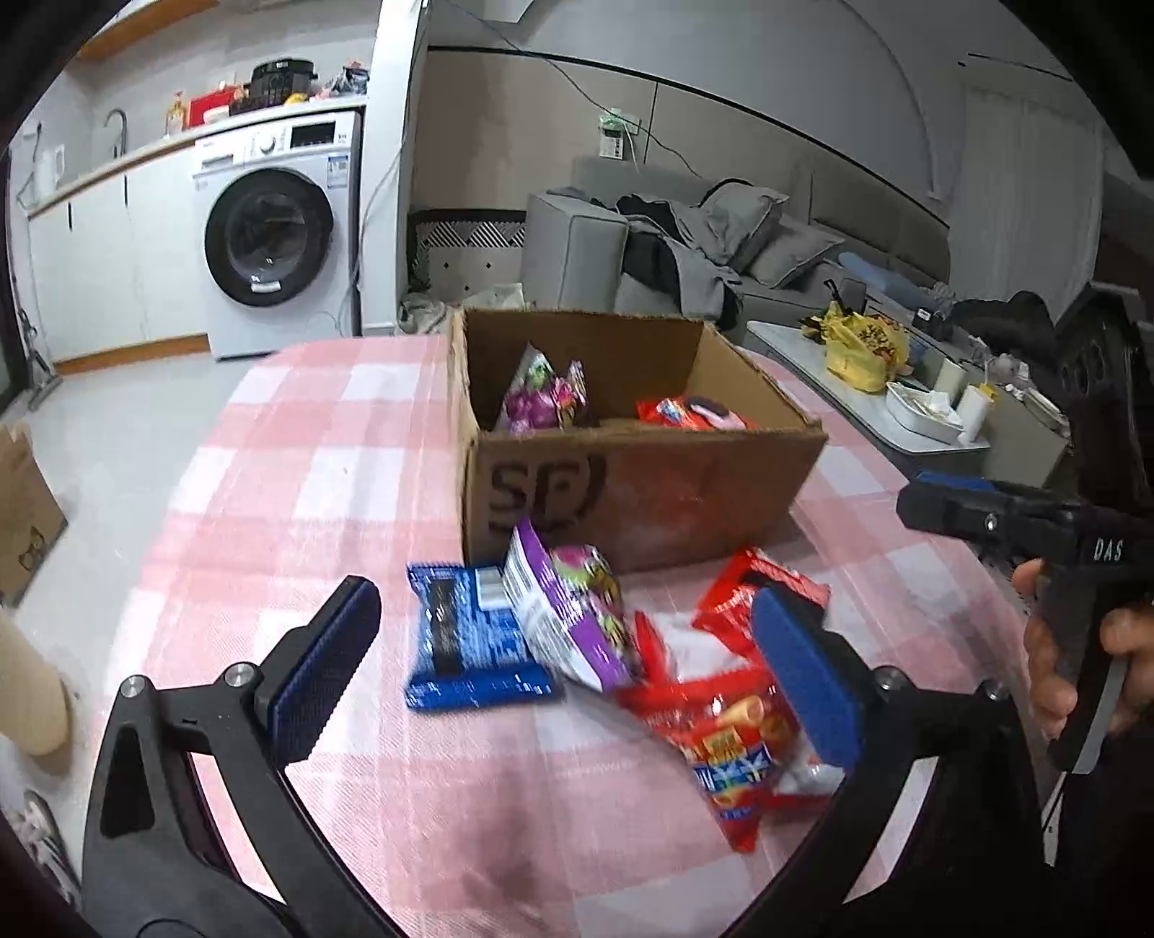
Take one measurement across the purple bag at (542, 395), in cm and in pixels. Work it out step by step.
True span ≈ 7.2 cm
Edges: (510, 384), (587, 412)
Span in the image = √((587 − 510)² + (412 − 384)²) = 82 px
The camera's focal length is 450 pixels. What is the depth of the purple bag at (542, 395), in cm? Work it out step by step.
Distance = focal length × true span / span in the image = 450 × 7.2 / 82 = 39.5 cm
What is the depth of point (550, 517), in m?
0.28
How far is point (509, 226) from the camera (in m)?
2.38
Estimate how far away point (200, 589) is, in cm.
24.9
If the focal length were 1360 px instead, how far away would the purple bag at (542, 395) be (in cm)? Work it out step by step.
Distance = focal length × true span / span in the image = 1360 × 7.2 / 82 = 119.4 cm
